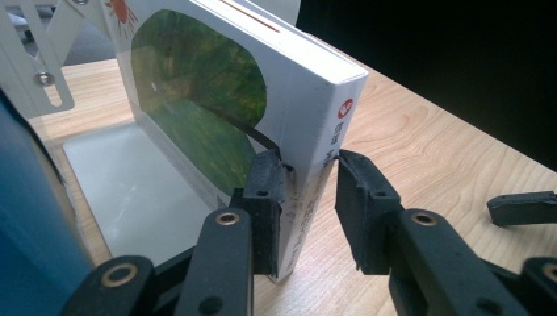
Estimate the distance between the camera and the white book at [217, 112]. -> Roughly 12.5 centimetres.
Is the spot at pixel [305, 150] or is the spot at pixel [407, 25] the farther one from the camera? -> I'd go with the spot at pixel [407, 25].
The spot at pixel [92, 192] — depth? -> 18.5 centimetres.
How far away does the spot at pixel [256, 66] sit from the point where this was shot? -> Estimated at 8.8 centimetres.
What distance is the spot at pixel [468, 149] from the camera at? -> Roughly 29.7 centimetres from the viewpoint.
Tell me the distance between the camera and the spot at pixel [445, 80]. -> Around 72.0 centimetres.
Give an estimate of the distance between the white book at [217, 112] and the spot at pixel [305, 150]. -> That's roughly 5.5 centimetres.
Roughly how far is the spot at pixel [445, 80] from the spot at pixel [256, 66] in the actual scene? -> approx 78.3 centimetres
